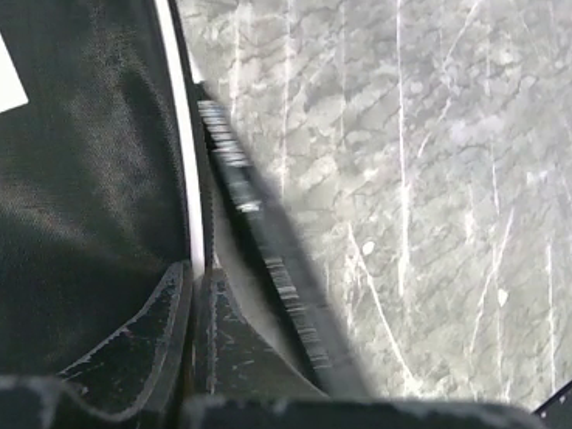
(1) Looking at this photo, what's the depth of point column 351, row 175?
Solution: About 31.3 cm
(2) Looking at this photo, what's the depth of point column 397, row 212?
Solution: About 32.8 cm
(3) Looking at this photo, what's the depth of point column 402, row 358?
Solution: About 32.1 cm
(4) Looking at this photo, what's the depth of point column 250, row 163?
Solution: About 27.9 cm
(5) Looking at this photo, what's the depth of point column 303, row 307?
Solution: About 28.8 cm
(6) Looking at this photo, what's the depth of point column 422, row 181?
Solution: About 34.1 cm
